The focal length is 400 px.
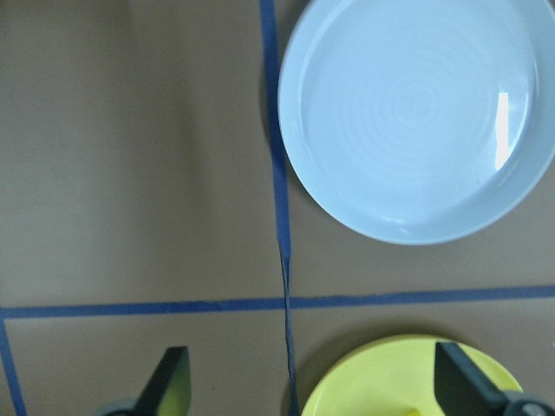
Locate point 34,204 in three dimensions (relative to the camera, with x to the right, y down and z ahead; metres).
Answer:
(-0.195, -0.002, 0.317)

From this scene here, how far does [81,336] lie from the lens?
34.0 centimetres

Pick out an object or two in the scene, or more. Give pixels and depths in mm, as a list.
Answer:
- pale round plate [415,113]: 283 mm
- yellow plate [381,382]: 337 mm

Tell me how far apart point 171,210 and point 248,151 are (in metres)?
0.076

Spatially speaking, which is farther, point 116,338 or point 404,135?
point 116,338

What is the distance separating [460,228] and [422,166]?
0.056 metres

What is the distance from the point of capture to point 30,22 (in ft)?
0.935

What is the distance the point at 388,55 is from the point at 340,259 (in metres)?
0.153

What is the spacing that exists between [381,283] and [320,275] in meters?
0.050

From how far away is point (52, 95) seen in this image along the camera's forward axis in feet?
0.971

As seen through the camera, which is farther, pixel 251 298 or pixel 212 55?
pixel 251 298

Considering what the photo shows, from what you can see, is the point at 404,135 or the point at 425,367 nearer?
the point at 404,135

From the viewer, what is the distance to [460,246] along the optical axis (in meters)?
0.313

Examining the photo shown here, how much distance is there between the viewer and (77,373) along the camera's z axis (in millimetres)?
349

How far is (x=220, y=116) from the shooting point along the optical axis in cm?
29.3

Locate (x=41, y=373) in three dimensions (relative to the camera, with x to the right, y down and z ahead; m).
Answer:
(-0.211, 0.146, 0.351)

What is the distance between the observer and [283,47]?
279 mm

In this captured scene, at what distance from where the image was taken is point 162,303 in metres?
0.329
